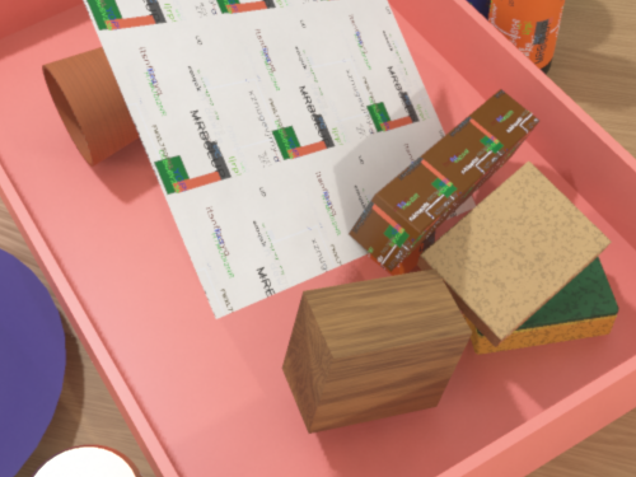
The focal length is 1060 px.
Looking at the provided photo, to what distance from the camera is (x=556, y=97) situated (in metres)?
0.812

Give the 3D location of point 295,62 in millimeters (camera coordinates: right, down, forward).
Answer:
(-16, -123, 746)

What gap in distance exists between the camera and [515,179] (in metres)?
0.742

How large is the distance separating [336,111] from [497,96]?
135 millimetres

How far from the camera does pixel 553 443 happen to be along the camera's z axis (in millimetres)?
698

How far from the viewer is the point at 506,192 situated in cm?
74.0

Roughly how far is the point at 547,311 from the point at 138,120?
317mm

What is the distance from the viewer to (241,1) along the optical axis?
72.5 centimetres

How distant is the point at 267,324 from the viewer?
787 mm

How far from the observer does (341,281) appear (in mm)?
807

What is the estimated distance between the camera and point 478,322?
726 millimetres

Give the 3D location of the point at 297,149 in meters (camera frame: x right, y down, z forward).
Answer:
(-0.014, -0.060, 0.718)

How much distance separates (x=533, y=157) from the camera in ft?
2.858

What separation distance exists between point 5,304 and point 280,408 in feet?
0.741

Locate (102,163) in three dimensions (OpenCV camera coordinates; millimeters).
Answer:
(-181, -63, 882)
